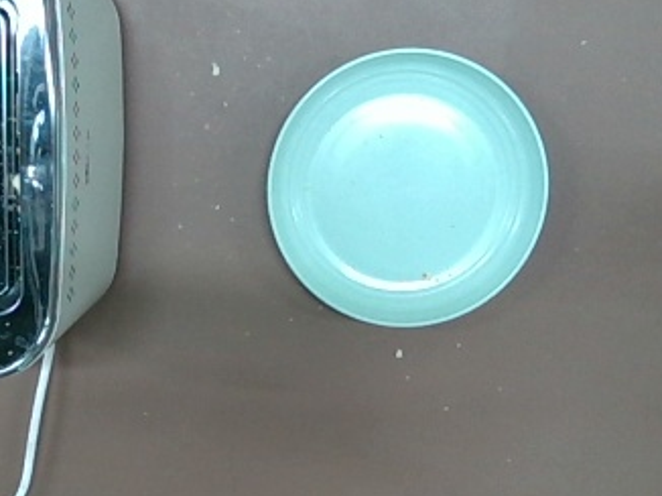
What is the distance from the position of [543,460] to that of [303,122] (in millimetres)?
324

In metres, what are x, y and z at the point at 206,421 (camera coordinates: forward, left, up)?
(0.611, 0.099, -0.137)

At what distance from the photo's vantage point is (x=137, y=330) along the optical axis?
0.595 meters

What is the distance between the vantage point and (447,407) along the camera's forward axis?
2.041 feet

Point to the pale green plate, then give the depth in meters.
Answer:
(409, 181), 0.584 meters

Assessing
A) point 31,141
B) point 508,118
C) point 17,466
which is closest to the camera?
point 31,141

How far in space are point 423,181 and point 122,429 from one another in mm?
301

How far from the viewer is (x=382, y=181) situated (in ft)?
1.911

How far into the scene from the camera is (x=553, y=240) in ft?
1.986

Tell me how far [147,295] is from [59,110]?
223 millimetres

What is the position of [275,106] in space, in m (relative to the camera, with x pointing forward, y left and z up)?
(0.575, 0.042, 0.103)

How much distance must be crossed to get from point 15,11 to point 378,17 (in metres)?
0.273

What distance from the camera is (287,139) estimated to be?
56.0 cm

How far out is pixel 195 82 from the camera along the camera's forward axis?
1.864 feet

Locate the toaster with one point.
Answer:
[70,125]

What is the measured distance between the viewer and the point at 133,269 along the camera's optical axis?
58.7cm

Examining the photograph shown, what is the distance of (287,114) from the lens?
577 mm

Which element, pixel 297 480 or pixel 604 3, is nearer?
pixel 604 3

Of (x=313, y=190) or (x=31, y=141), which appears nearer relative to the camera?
(x=31, y=141)
